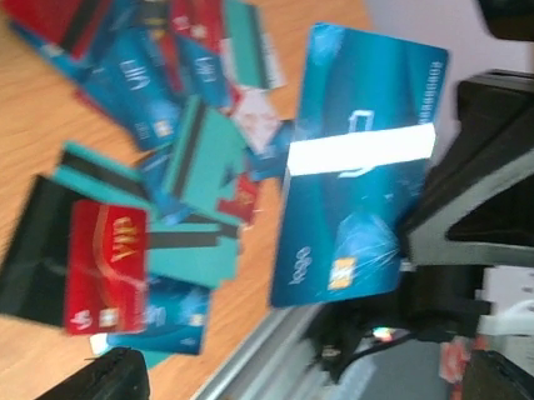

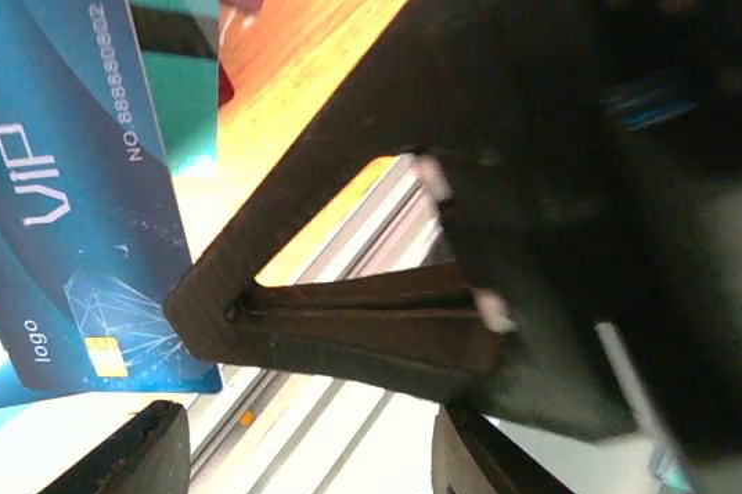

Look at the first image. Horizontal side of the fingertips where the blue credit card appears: right
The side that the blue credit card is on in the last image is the left.
